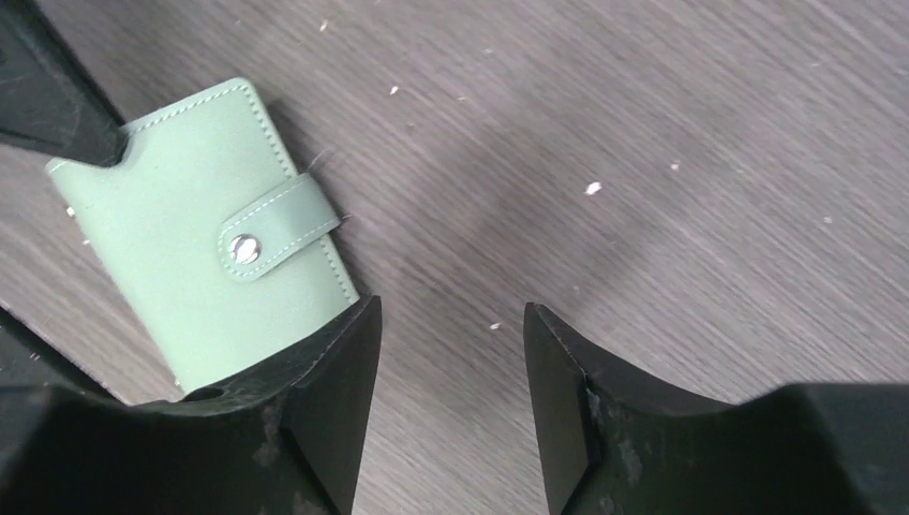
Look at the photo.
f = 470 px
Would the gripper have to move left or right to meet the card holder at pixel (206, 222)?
left

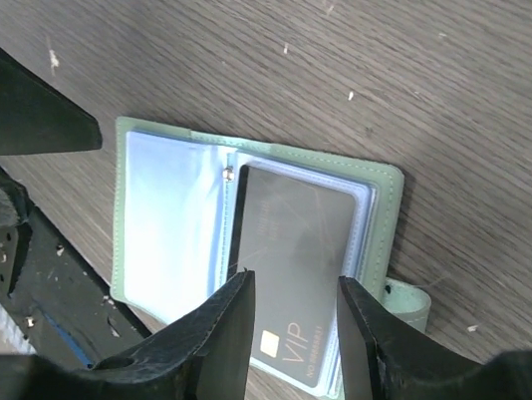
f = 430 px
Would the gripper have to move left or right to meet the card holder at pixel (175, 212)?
left

